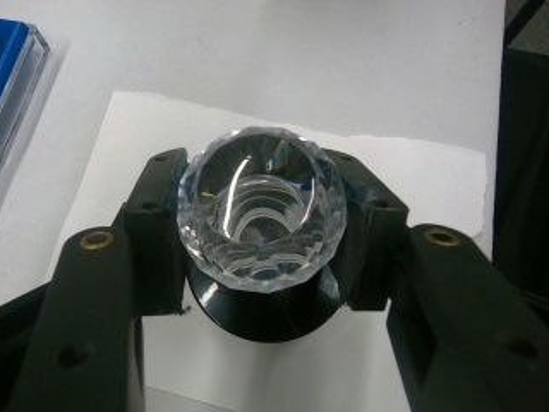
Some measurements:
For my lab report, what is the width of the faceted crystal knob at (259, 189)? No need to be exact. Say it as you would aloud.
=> forty-one millimetres
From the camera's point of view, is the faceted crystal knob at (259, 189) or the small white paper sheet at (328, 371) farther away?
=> the small white paper sheet
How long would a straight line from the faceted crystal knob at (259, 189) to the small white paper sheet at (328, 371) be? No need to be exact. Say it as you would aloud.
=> sixty-eight millimetres
